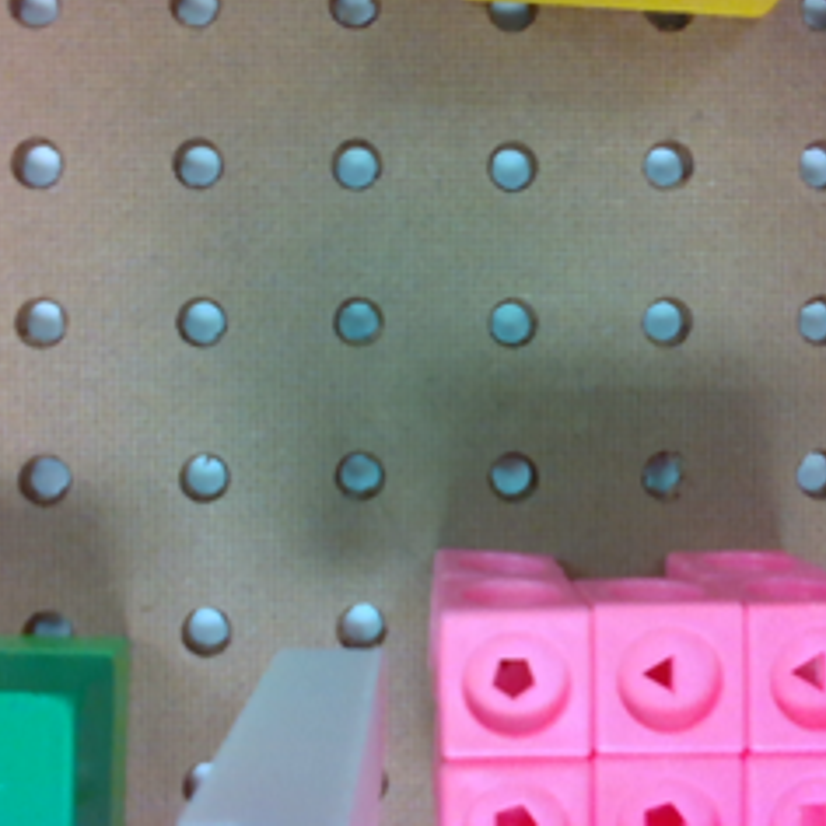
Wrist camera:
> Measured from the camera's view, what's the offset of the pink block seen at (x=670, y=642) from the green block seen at (x=1, y=729) in left/right, up/down and forward/back? Use m. Count right and down and forward as positive. Answer in JSON.
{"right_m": 0.088, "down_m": -0.013, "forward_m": -0.007}
> In terms of width, is the pink block seen at (x=670, y=642) smaller than 0.032 meters? Answer in JSON.
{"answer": true}
